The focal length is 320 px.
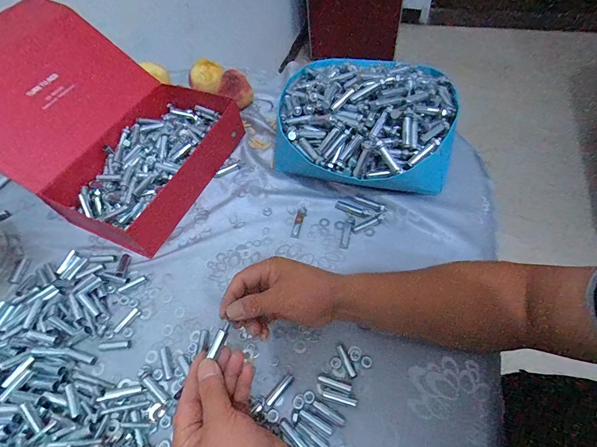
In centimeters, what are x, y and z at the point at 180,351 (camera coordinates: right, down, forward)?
(-15.0, 16.4, 40.7)

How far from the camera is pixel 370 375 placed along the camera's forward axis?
373 millimetres

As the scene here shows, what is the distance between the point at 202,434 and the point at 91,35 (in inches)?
26.05

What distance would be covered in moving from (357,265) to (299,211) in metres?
0.124

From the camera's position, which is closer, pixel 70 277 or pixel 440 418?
pixel 440 418

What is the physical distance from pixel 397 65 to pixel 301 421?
56.2 centimetres

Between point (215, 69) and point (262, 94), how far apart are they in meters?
0.107

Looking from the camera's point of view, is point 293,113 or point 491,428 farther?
point 293,113

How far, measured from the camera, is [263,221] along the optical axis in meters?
0.511

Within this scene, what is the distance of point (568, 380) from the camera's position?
0.333 metres

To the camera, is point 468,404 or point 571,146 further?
point 571,146

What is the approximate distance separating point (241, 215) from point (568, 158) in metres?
0.567

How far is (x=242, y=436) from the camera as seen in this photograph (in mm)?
265

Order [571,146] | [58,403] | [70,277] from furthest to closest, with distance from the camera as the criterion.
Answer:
[571,146] → [70,277] → [58,403]

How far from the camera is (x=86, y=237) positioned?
51.6 centimetres

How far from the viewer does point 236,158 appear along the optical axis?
23.01 inches

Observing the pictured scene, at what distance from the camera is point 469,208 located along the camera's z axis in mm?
492

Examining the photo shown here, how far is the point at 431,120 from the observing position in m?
0.449

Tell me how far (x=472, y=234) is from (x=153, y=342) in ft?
1.562

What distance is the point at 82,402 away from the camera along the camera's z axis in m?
0.372

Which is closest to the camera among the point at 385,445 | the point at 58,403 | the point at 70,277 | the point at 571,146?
the point at 385,445

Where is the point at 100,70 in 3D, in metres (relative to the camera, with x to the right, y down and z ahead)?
(-0.350, -0.271, 0.561)

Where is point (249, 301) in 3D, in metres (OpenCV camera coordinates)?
(-0.052, 0.083, 0.337)
